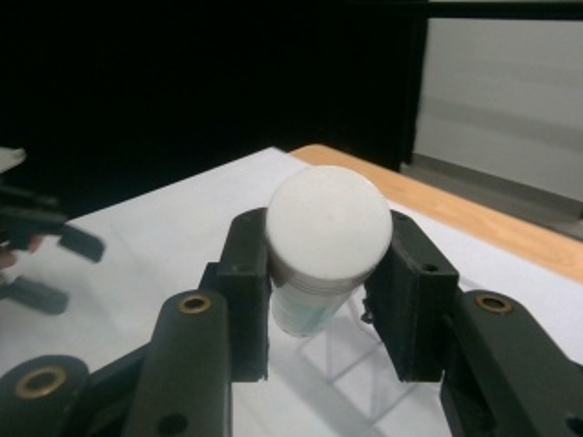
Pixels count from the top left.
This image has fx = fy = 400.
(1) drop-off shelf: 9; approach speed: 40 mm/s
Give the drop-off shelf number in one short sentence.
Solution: The drop-off shelf is number 9.
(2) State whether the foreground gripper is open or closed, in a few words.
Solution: Closed around an object
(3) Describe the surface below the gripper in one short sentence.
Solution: It is a table with a white covering and a light wooden edge.
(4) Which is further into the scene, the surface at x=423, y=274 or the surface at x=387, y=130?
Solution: the surface at x=387, y=130
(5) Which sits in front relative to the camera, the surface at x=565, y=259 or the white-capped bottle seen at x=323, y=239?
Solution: the white-capped bottle seen at x=323, y=239
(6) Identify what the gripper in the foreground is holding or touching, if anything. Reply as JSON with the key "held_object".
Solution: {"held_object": "bottle with a white cap"}
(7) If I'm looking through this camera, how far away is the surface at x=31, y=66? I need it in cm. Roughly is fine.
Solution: 74 centimetres
